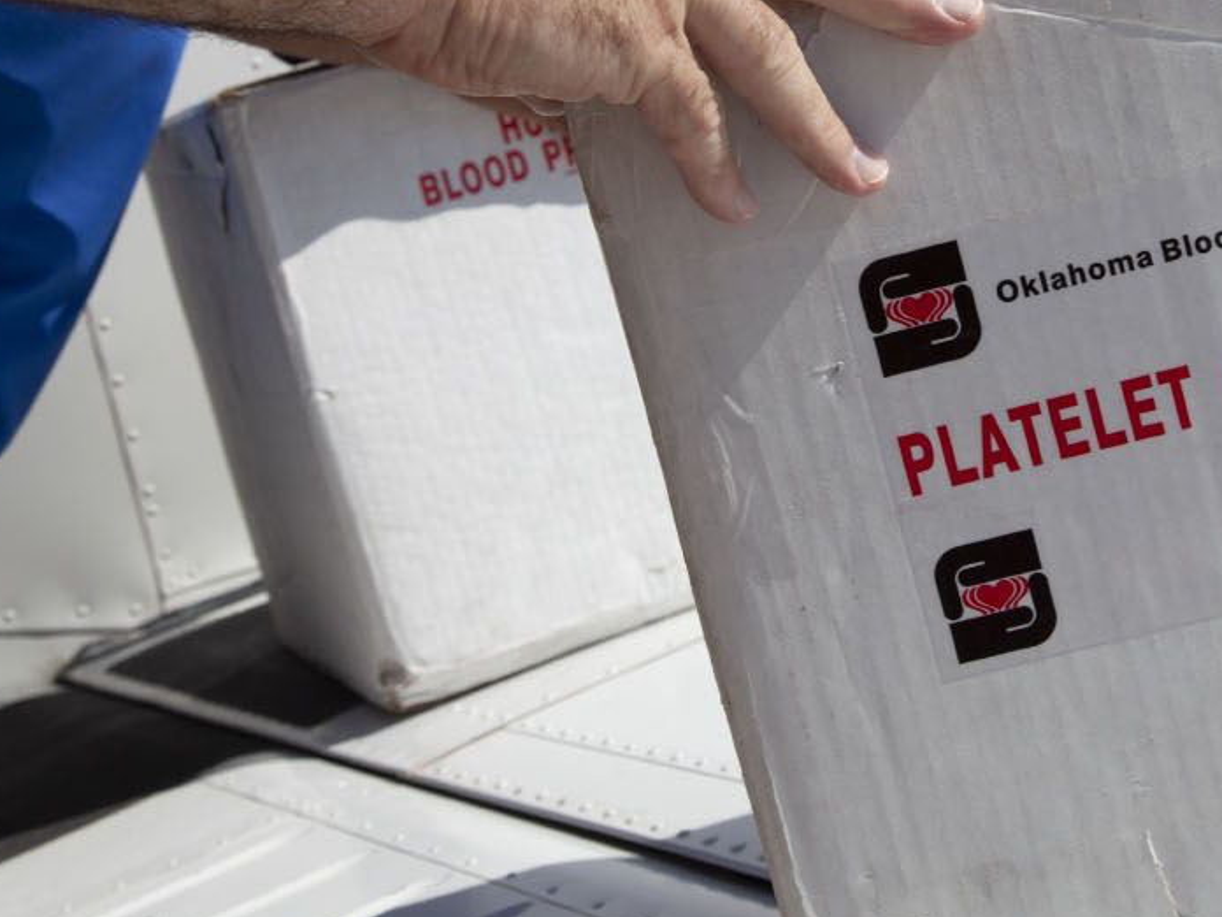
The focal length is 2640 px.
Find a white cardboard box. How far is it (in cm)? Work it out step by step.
Pixel: (415, 376)
Edges: (288, 79), (534, 661)
Size in pixels = √((534 - 288)² + (661 - 79)²) = 632 px
Actual size ≈ 34.2 cm
Depth = focal length · actual size / size in pixels = 2640 · 34.2 / 632 = 142.9 cm
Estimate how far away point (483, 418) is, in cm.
143.3
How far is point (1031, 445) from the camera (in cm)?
88.5
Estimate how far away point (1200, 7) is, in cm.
87.0
